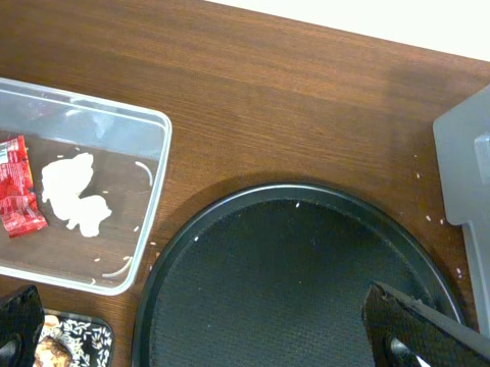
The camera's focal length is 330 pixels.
Quick one: fingertip distance to the red wrapper at (6, 167) (inches)?
=> 15.0
